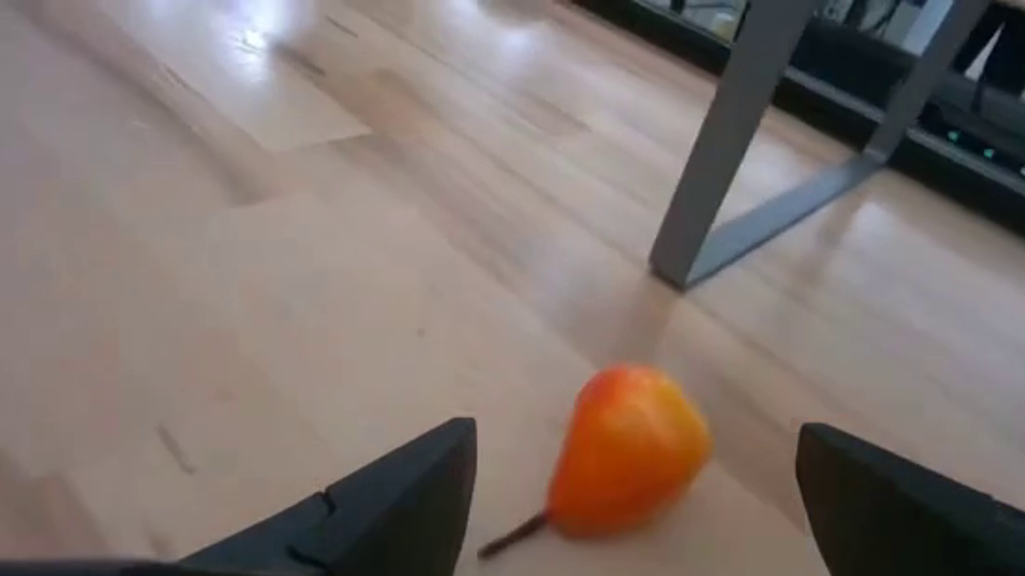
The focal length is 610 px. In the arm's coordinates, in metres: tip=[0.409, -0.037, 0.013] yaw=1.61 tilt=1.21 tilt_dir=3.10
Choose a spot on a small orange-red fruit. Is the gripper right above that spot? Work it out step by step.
Small orange-red fruit: pixel (630, 448)
Going straight down, the gripper lands at: (636, 475)
Offset right in the image ≈ -0.002 m
Offset up in the image ≈ 0.003 m
Image right, in the arm's axes = (cos(yaw), sin(yaw)) = (cos(1.61), sin(1.61)) = (-0.039, 0.999)
Image up, in the arm's axes = (-sin(yaw), cos(yaw)) = (-0.999, -0.039)
Move = offset right × image right + offset up × image up = -0.002 × (-0.039, 0.999) + 0.003 × (-0.999, -0.039) = (-0.003, -0.002) m
Target = tip + move = (0.409, -0.037) + (-0.003, -0.002) = (0.406, -0.039) m
Length of the move = √((-0.003)² + (-0.002)²) = 0.004 m
Lined up (within 0.02 m)? 0.004 < 0.02, so yes
